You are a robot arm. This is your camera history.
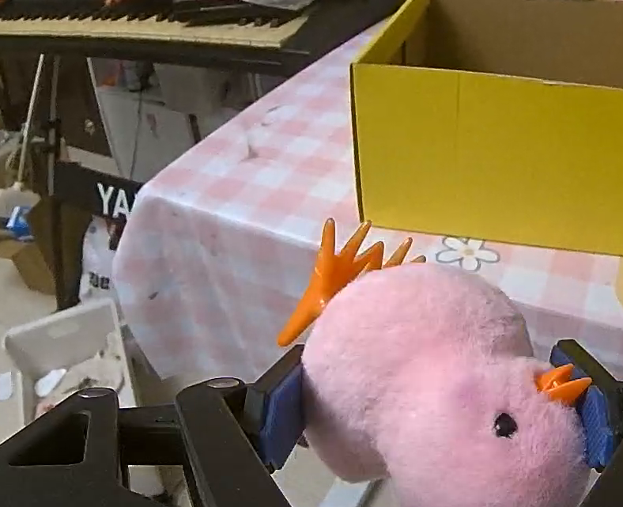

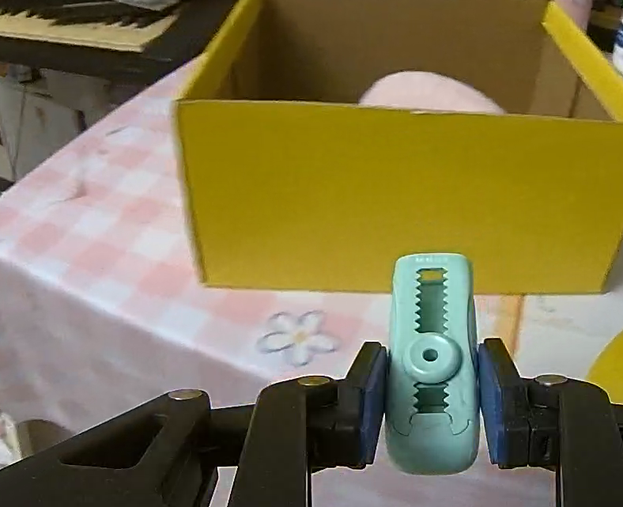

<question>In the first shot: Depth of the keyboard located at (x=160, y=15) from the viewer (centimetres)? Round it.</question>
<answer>~82 centimetres.</answer>
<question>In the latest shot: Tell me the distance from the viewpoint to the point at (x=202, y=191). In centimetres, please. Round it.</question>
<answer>~30 centimetres.</answer>
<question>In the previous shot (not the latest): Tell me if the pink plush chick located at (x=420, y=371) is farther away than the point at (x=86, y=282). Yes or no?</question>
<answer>No.</answer>
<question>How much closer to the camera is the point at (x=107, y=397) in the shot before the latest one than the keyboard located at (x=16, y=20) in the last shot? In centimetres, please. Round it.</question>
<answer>60 centimetres.</answer>
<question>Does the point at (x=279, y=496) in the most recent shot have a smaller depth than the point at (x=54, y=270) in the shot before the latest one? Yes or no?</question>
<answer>Yes.</answer>
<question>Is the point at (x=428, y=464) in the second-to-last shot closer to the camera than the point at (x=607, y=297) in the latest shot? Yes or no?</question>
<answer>Yes.</answer>
